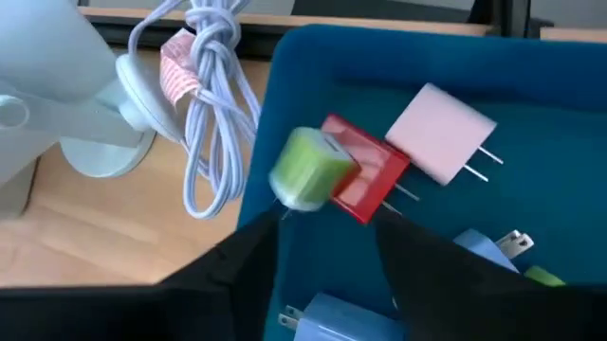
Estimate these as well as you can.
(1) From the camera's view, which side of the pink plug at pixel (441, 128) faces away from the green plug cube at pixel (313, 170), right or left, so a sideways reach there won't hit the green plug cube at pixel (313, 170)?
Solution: right
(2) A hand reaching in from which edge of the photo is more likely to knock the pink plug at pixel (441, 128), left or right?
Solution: right
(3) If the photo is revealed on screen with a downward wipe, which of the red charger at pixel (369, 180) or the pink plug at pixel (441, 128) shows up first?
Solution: the pink plug
